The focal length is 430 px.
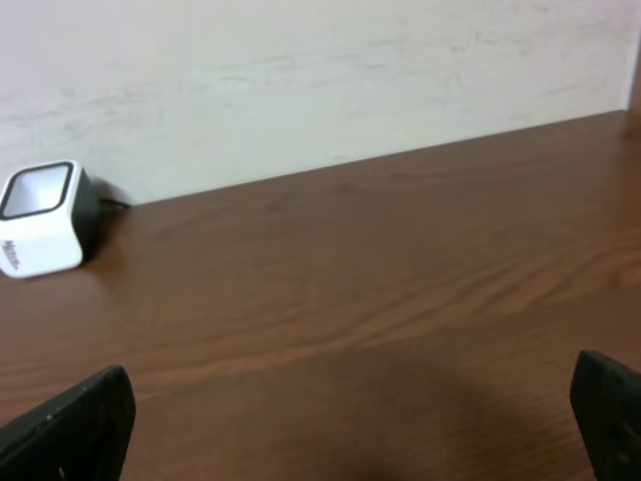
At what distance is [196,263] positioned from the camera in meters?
0.451

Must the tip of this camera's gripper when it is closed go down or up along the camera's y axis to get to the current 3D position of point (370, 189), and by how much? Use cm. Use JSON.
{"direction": "up", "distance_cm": 9.7}

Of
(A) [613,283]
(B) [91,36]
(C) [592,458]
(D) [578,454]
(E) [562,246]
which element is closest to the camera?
(C) [592,458]

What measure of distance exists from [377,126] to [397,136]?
0.033 meters

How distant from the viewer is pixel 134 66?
502mm

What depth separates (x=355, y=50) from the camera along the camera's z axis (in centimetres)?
51.9

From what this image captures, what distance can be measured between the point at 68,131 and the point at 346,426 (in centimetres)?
48.1

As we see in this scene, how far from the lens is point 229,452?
0.883ft

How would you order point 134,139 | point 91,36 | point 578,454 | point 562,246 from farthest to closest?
1. point 134,139
2. point 91,36
3. point 562,246
4. point 578,454

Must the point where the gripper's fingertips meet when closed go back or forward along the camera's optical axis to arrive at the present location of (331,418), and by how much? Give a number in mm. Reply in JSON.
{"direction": "forward", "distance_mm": 181}

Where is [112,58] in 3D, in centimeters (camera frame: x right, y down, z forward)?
(-23.3, -20.5, 49.6)

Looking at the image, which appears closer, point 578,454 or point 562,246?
point 578,454

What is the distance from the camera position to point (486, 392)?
27.2 cm

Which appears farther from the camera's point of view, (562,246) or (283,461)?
(562,246)

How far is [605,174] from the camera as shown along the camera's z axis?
1.545 ft

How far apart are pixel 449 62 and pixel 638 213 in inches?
11.09

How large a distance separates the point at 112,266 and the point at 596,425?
1.564 feet

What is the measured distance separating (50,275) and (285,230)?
25.7 cm

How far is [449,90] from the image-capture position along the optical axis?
1.823 feet

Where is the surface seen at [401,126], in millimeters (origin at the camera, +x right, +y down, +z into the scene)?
(109, -153, 574)

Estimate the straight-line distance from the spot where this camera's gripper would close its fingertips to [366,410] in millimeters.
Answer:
197

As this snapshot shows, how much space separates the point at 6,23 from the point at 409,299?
504 mm

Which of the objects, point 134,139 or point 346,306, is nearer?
point 346,306

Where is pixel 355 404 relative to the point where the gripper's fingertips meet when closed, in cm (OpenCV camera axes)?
(1.9, 7.2, 18.7)

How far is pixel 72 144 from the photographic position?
0.542 metres

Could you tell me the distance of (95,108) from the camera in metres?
0.522

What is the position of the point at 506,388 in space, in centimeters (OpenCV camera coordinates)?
(12.0, 9.5, 27.2)
